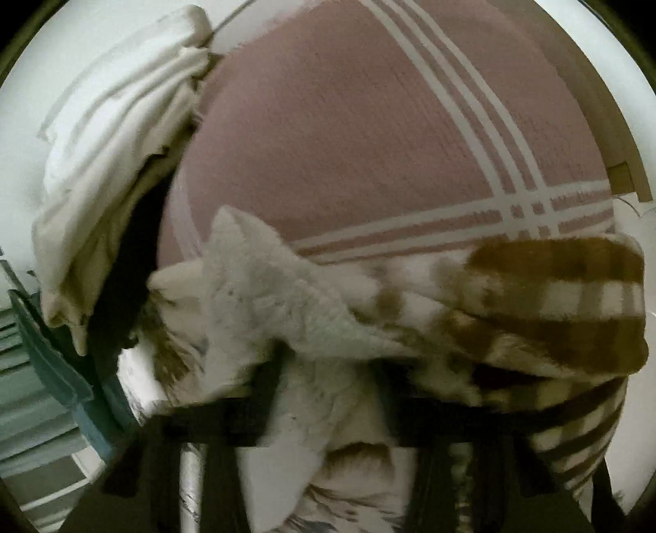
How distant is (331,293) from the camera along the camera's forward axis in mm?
78

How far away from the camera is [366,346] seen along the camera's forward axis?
0.079 m

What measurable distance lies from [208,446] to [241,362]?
0.047 meters

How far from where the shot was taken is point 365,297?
7.3 cm

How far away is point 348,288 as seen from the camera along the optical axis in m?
0.076

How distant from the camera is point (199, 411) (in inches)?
2.55

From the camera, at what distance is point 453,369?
70mm

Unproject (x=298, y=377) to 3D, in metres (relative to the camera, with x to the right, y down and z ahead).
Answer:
(-0.011, 0.040, 0.098)

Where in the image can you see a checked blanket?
[553,311]

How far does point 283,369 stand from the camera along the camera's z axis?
0.316 ft

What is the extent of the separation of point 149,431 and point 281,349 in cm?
5.9

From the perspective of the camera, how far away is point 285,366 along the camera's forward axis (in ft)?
0.317

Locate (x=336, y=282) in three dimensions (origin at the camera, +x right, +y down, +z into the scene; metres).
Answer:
(0.004, 0.001, 0.078)

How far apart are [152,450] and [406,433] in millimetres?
75
